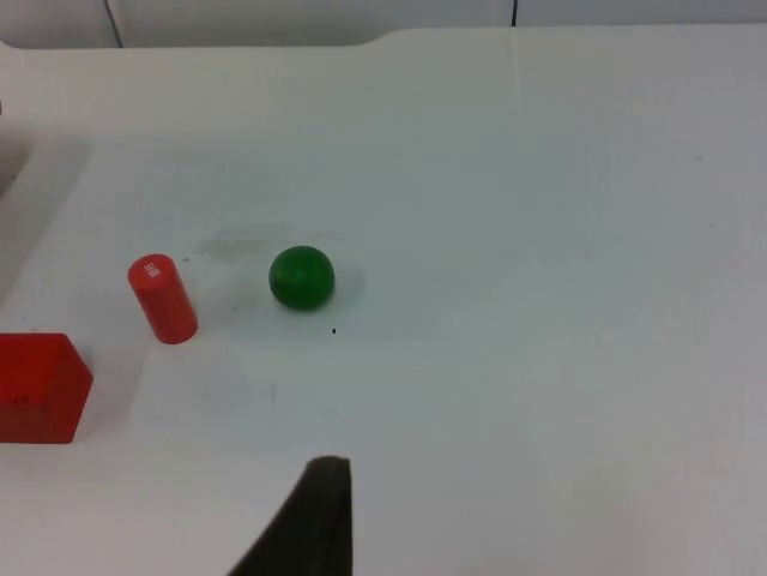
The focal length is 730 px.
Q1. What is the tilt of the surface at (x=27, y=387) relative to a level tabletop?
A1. 12°

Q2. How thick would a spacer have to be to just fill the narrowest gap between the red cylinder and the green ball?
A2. 0.051 m

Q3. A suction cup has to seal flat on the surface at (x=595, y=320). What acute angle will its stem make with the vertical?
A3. 0°

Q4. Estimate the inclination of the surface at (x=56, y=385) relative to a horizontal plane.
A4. 89°

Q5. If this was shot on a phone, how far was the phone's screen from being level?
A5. 41°

